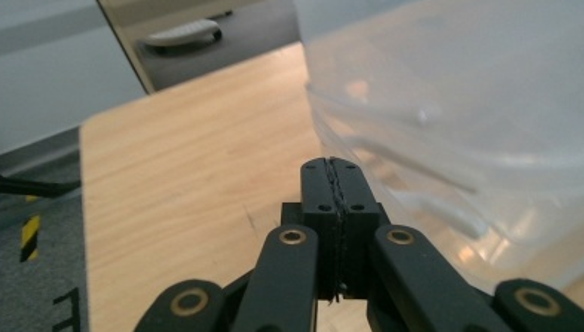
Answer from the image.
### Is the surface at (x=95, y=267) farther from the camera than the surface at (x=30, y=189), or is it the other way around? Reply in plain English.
It would be the surface at (x=30, y=189).

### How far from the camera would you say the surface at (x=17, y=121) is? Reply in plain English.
The camera is 1243 mm from the surface at (x=17, y=121).

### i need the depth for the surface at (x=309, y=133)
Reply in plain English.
The camera is 380 mm from the surface at (x=309, y=133).

